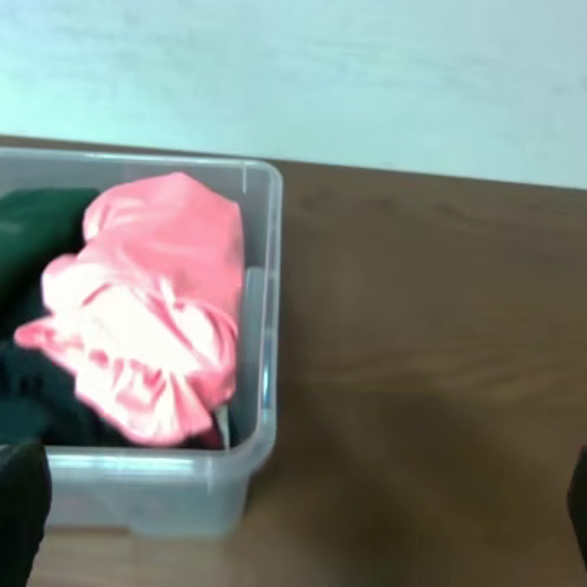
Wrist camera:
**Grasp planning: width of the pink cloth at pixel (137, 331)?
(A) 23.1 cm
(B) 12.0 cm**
B

